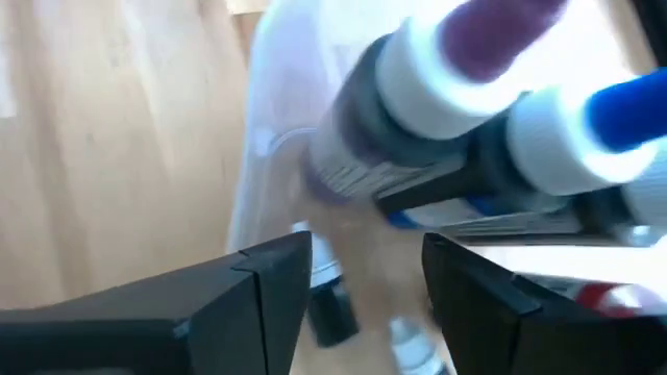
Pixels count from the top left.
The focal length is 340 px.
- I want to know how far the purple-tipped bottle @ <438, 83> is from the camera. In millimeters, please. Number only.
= 63
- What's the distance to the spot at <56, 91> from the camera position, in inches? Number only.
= 5.1
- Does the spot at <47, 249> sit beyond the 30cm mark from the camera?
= No.
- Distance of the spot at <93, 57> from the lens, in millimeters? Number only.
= 136
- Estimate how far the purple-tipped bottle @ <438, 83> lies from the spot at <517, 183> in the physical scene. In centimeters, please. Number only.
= 3.3
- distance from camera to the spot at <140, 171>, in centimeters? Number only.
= 13.5
